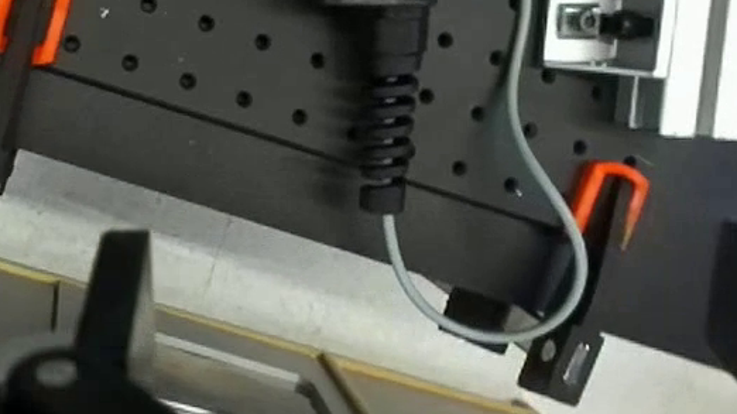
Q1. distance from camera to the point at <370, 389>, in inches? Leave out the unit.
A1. 46.9

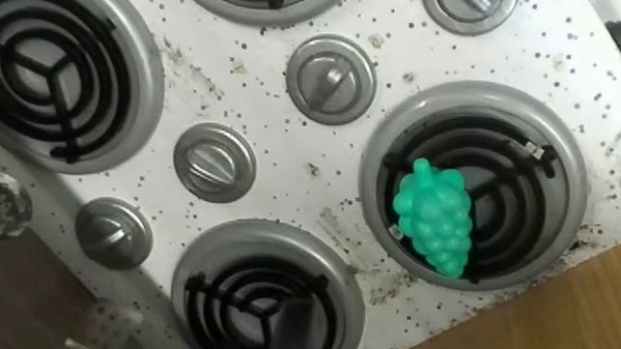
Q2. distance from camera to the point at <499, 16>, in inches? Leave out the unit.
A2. 16.2

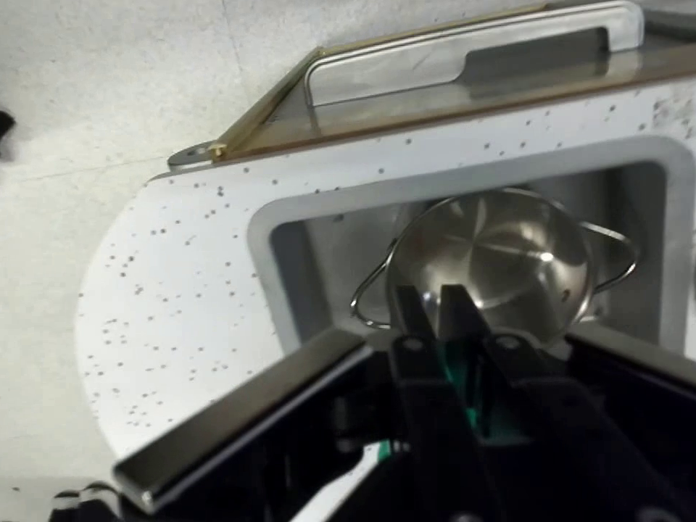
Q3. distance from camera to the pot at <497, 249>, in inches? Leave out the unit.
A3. 14.5

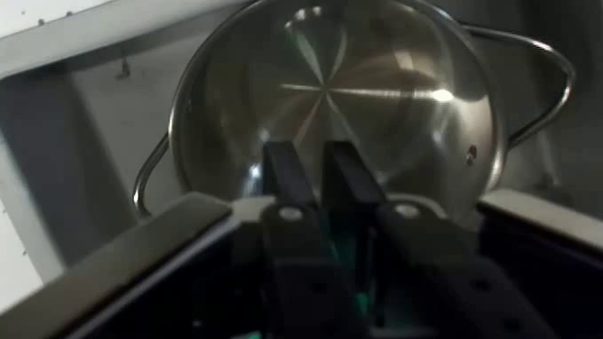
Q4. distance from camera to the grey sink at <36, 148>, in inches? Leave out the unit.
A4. 10.9

